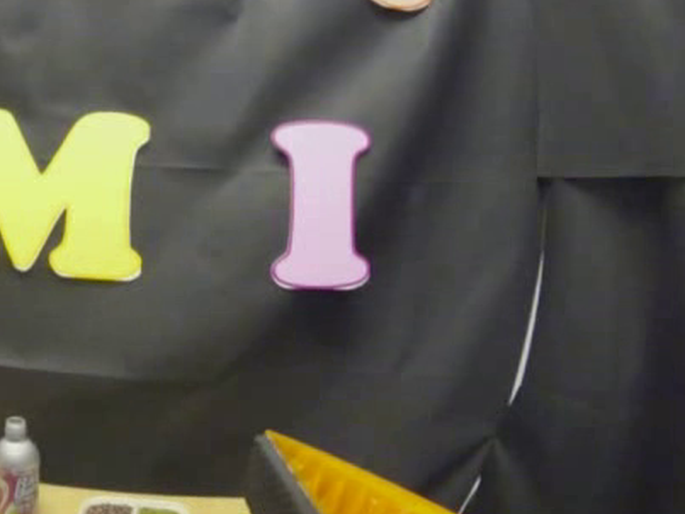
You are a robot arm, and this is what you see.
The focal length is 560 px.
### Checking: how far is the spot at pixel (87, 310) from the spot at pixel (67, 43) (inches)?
19.8 inches

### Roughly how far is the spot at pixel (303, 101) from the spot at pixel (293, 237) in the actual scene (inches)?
10.0 inches

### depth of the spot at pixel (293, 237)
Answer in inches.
33.8 inches

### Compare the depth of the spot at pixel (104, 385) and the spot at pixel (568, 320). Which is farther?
The spot at pixel (568, 320)

